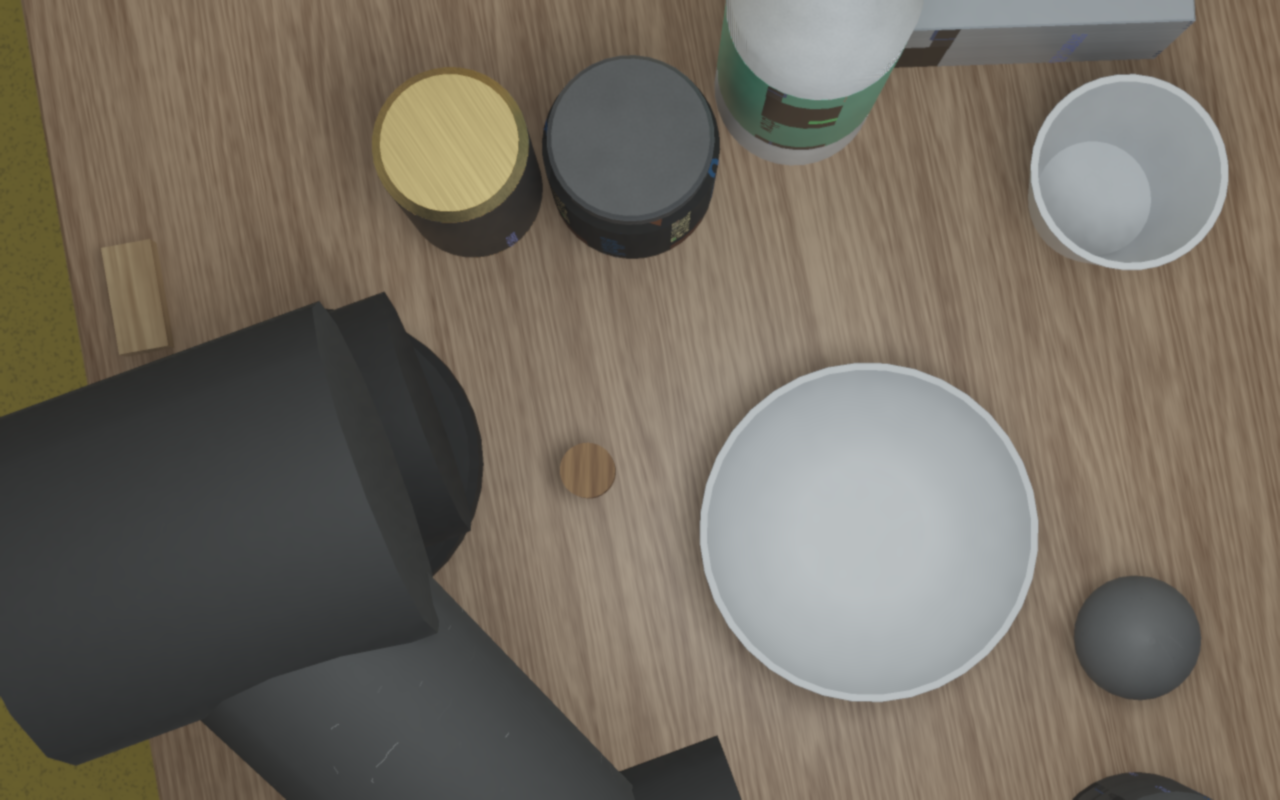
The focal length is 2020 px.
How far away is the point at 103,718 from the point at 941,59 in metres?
0.537

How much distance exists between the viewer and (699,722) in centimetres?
95.3

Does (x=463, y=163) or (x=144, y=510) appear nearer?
(x=144, y=510)

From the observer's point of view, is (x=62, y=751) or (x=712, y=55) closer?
(x=62, y=751)

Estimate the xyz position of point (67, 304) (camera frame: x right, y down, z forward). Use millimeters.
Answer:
(-470, -78, 1661)

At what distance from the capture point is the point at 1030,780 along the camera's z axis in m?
0.950

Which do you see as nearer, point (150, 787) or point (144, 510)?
point (144, 510)

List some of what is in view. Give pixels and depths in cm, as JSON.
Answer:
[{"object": "cylinder", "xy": [587, 470], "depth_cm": 93.0}, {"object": "can", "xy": [459, 161], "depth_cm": 84.6}]

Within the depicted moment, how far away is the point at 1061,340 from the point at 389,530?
18.28 inches

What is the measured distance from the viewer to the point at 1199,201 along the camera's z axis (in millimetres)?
908

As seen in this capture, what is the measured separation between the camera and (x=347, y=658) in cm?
60.6

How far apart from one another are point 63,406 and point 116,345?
376 mm

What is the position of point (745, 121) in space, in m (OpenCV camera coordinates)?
(0.048, -0.126, 0.913)

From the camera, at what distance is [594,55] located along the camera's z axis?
97.2 cm

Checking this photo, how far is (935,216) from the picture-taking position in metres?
0.967

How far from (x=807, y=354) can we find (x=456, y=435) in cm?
17.2

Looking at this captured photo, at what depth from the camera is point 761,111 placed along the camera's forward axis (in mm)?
872

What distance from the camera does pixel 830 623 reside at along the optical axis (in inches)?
37.31
